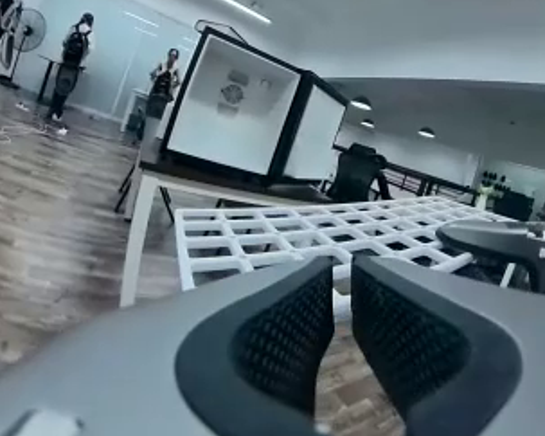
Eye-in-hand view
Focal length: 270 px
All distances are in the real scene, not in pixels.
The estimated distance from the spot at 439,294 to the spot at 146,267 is 171.5cm.
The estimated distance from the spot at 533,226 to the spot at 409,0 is 411.5cm.
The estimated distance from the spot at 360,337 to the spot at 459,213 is 23.5cm.
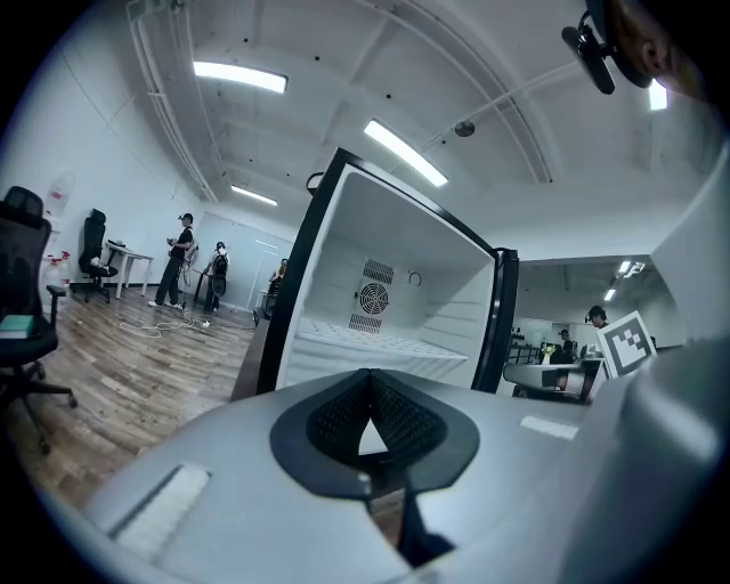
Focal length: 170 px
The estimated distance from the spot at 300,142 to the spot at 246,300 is 364.2cm.
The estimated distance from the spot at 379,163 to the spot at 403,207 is 317.8cm.
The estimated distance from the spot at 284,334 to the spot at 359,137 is 316.6cm.
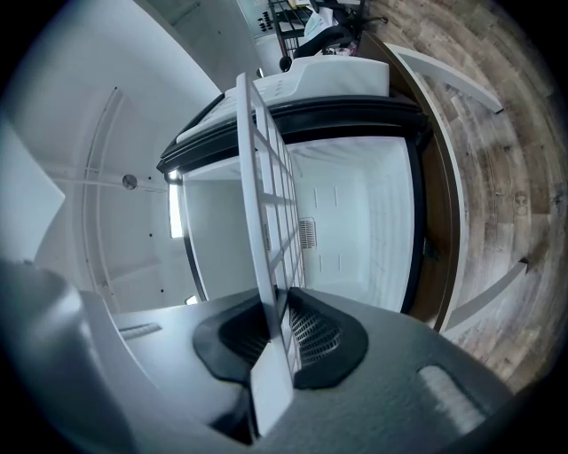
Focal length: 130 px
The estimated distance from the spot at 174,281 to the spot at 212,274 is 277.7cm.
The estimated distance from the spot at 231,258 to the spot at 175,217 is 180.8cm.
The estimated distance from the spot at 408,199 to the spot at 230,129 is 27.5cm.
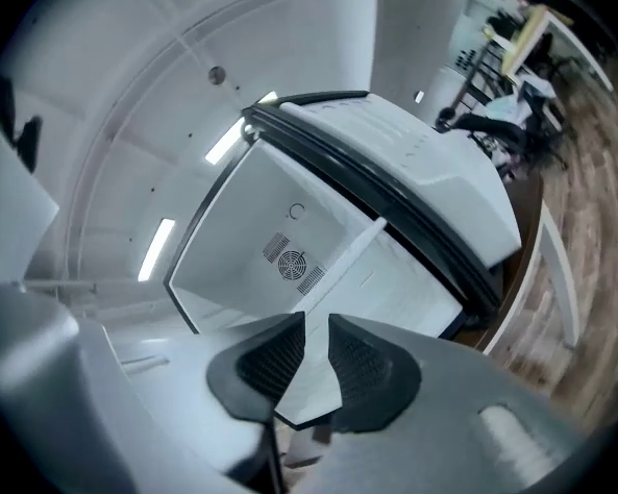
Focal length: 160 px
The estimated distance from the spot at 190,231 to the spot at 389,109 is 52.6cm.
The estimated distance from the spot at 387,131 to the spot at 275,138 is 20.1cm.
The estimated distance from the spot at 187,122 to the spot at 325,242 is 262.0cm.
